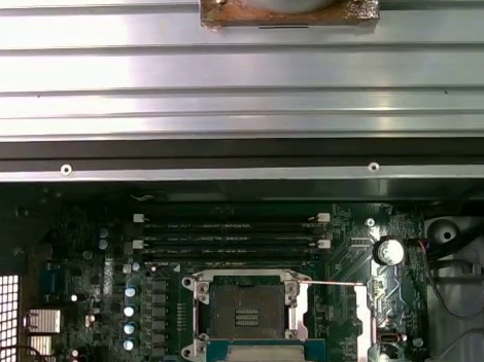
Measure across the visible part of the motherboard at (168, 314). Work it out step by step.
Physical size ≈ 30.2 cm
Endpoints: (30, 313), (426, 316)
Size in pixels = √((426 - 30)² + (316 - 313)²) = 396 px
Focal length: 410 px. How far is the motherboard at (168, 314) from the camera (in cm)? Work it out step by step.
Depth = focal length · physical size / size in pixels = 410 · 30.2 / 396 = 31.3 cm
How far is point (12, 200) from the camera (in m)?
0.234
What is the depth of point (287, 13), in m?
0.350
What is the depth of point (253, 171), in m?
0.181
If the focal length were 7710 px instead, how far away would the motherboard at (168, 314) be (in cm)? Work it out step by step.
Depth = focal length · physical size / size in pixels = 7710 · 30.2 / 396 = 588.0 cm
